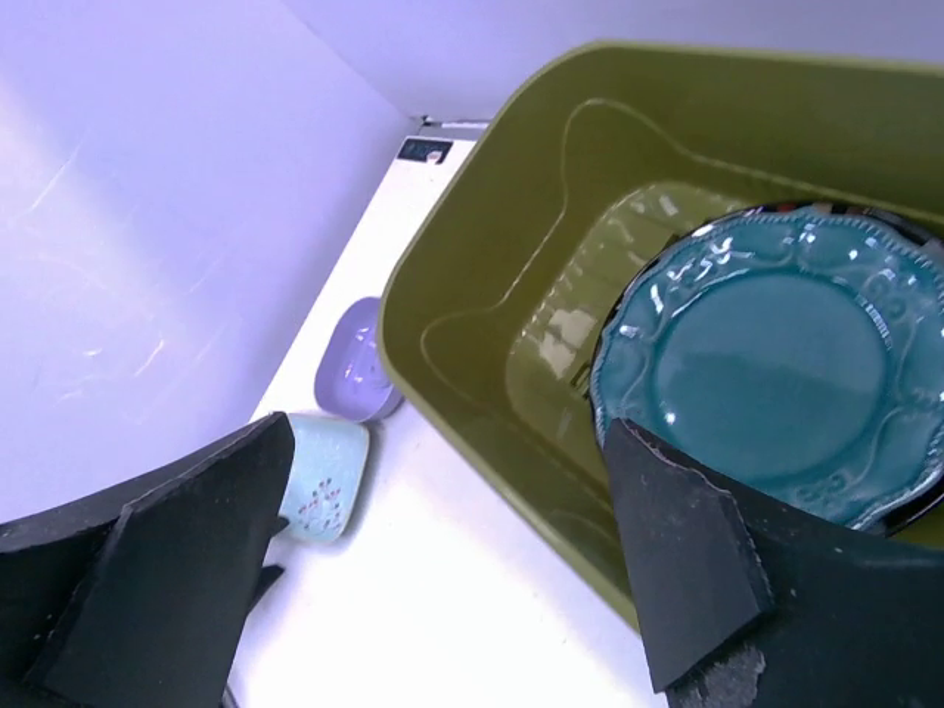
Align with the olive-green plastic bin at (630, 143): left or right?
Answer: Right.
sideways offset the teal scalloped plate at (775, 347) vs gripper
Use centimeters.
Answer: 18.8 cm right.
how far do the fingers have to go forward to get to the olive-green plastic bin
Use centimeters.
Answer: Around 34.1 cm.
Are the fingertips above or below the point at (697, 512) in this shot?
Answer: Above.
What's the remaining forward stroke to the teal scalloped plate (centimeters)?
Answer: Around 14.6 cm.
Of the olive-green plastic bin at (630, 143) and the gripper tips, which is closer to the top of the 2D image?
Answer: The olive-green plastic bin at (630, 143).
